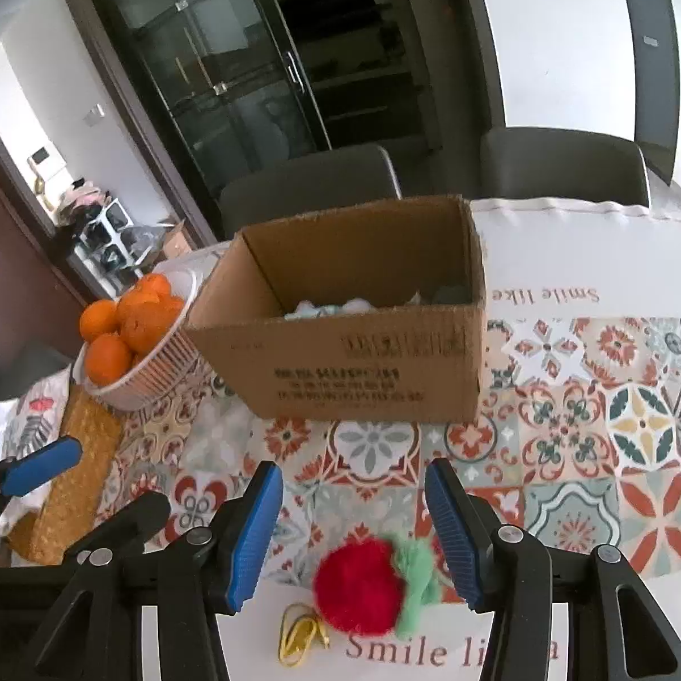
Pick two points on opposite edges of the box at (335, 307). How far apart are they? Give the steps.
Real size: about 20.3 cm
Opposite edges: (333, 419), (337, 209)
Apparent size = sqrt((337 - 333)^2 + (419 - 209)^2) = 210 px
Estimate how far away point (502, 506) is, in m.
0.26
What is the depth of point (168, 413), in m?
0.43
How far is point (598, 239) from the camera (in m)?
0.41
